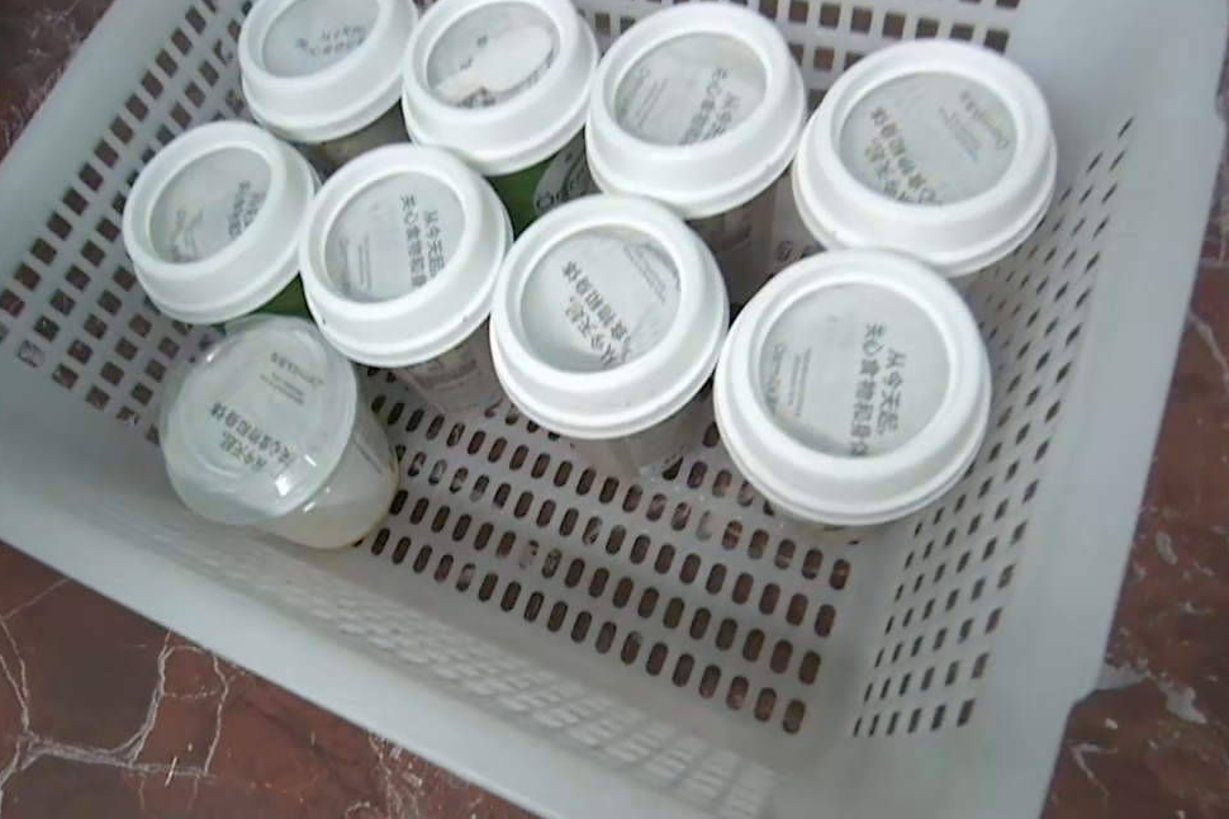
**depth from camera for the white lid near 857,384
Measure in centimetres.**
Somewhere near 24 centimetres.

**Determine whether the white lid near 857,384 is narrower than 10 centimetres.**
Yes.

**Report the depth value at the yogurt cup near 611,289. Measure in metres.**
Roughly 0.26 metres from the viewpoint.

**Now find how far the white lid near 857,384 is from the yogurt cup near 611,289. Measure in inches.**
Around 3 inches.

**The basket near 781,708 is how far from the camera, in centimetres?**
I'd estimate 28 centimetres.

